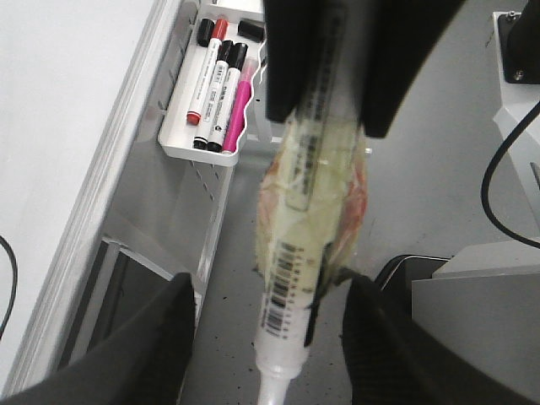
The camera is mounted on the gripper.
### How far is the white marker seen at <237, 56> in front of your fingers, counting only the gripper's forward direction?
The forward offset of the white marker seen at <237, 56> from the gripper's fingertips along the tool axis is 40.5 centimetres.

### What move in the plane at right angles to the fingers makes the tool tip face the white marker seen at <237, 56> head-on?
The lateral and vertical move bringing the gripper in line with the white marker seen at <237, 56> is 3.2 centimetres to the left and 4.3 centimetres up.

